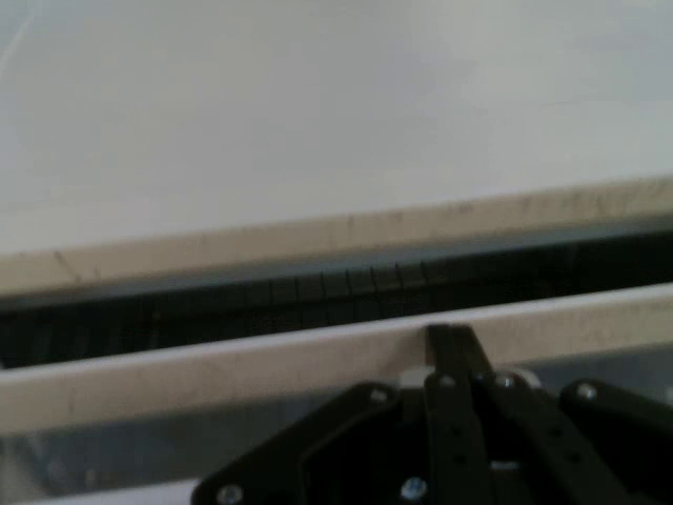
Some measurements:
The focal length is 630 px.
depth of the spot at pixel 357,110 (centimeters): 27.8
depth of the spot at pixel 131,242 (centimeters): 21.6
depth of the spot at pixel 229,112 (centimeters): 28.3
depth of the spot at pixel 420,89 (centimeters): 28.9
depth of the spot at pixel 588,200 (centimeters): 23.1
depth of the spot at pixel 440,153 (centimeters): 24.8
